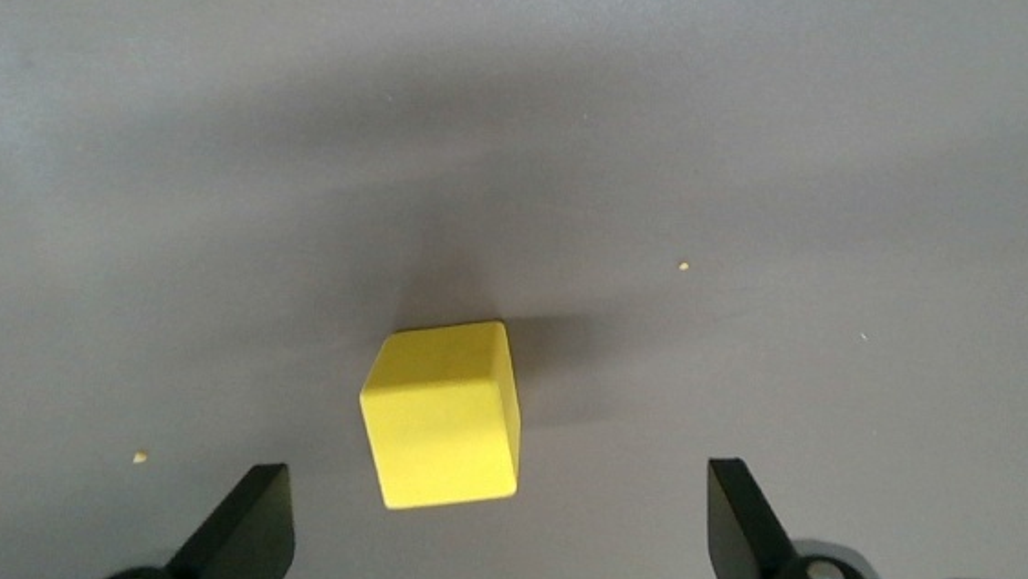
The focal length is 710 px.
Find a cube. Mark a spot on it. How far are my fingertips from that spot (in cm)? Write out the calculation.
Where the fingertips would meet: pixel (500, 473), depth ≈ 16.4 cm
Cube: pixel (442, 415), depth ≈ 24.6 cm
Forward = object depth − fingertip depth = 24.6 − 16.4 = 8.2 cm
Right of the fingertips ≈ -2.5 cm
Down from the fingertips ≈ 0.9 cm
Straight-line distance = √(forward² + right² + down²) = √(8.2² + (-2.5)² + 0.9²) = 8.6 cm
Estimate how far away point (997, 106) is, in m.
0.263
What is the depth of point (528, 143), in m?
0.268
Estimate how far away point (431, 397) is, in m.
0.244
